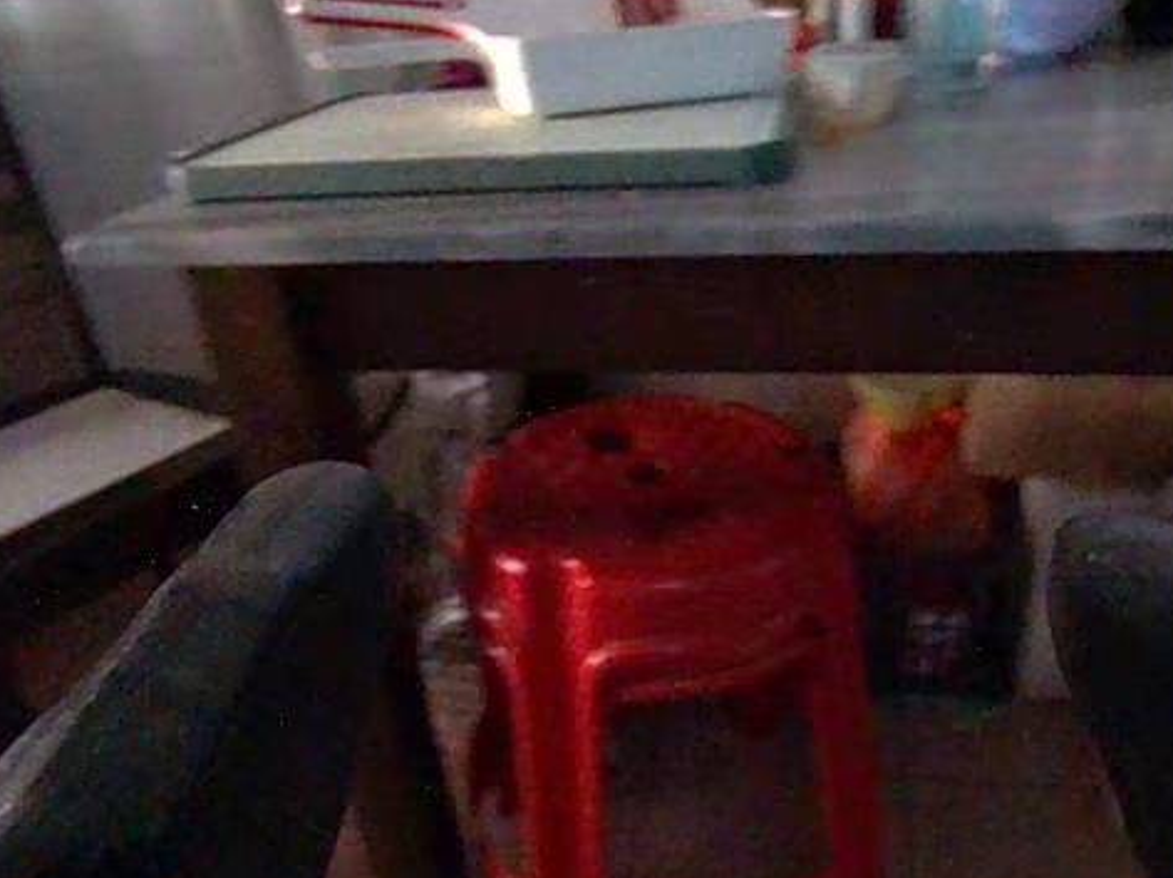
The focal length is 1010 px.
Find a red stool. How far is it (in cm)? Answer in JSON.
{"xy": [658, 554], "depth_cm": 72.9}
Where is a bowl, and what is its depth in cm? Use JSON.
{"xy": [1055, 11], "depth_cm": 85.4}
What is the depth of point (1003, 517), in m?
1.102
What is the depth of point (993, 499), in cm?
109.8
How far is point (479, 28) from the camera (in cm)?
64.8
